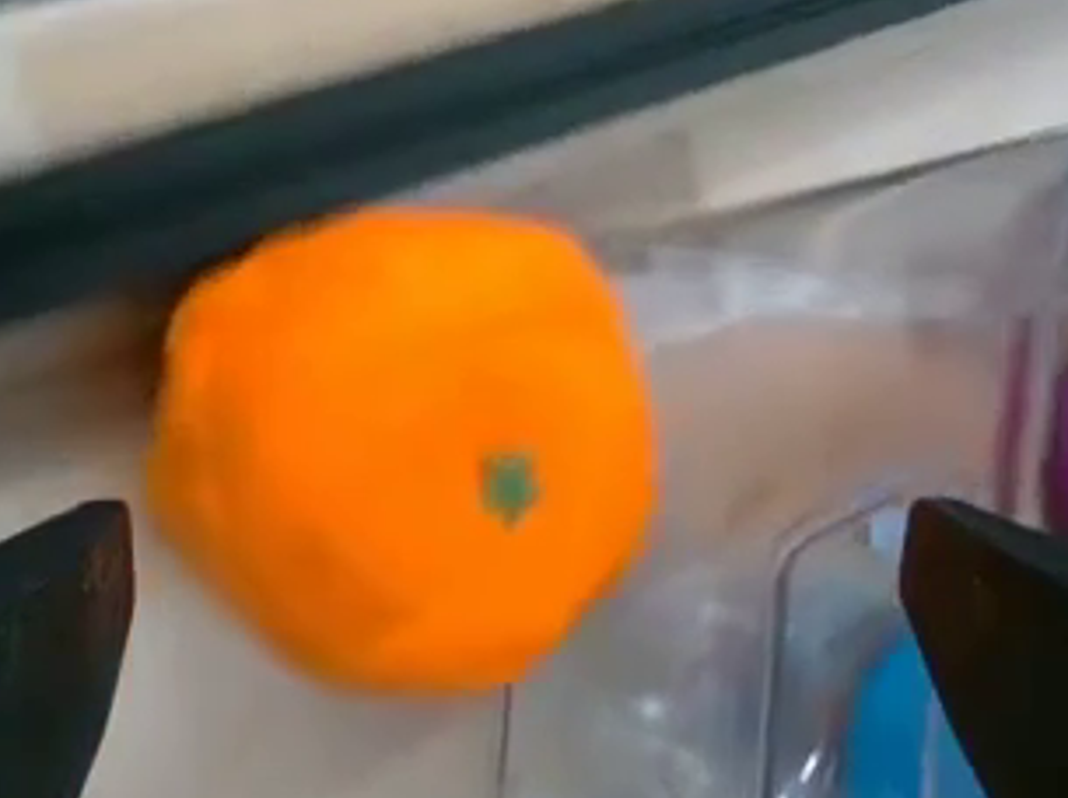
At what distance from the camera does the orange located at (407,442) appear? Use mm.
139 millimeters, roughly.

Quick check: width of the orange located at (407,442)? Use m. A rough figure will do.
That'd be about 0.07 meters.

